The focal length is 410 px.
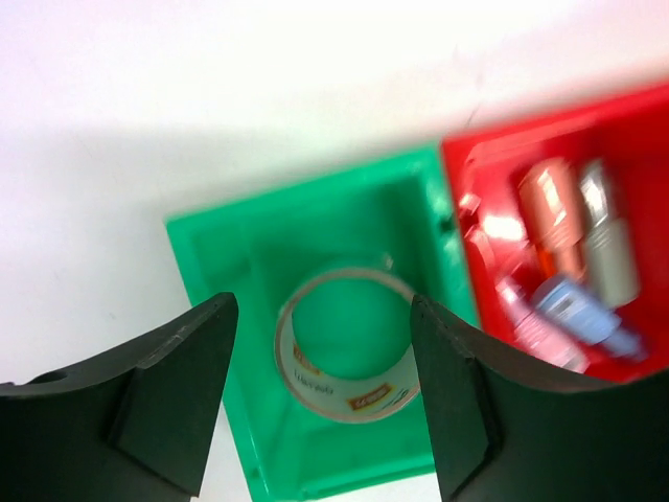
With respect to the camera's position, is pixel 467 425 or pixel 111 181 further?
pixel 111 181

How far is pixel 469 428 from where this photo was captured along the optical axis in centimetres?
8.5

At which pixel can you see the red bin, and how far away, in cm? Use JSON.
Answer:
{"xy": [502, 173], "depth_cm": 23.7}

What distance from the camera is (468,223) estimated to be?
6.59 inches

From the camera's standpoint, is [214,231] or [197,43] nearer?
[214,231]

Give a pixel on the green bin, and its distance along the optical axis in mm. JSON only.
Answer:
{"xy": [241, 263], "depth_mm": 231}

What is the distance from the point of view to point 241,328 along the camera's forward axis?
0.661 feet

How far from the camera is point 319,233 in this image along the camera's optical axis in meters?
0.250

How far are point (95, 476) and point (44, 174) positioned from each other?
25.6cm

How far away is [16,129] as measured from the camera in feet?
0.839

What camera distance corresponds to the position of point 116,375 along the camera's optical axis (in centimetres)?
7.4

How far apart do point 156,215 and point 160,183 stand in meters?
0.021

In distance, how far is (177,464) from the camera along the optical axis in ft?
0.319

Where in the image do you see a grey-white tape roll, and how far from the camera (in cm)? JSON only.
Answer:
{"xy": [350, 390], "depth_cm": 24.6}

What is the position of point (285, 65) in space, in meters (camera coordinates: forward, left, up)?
(0.241, 0.031, 0.113)

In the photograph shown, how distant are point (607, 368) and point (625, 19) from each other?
0.660ft

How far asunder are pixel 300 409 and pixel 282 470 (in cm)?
5.4

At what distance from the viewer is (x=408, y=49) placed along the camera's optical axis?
0.236 metres

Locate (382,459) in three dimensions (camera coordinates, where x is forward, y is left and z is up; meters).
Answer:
(0.229, -0.025, -0.115)

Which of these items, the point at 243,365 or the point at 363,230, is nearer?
the point at 243,365
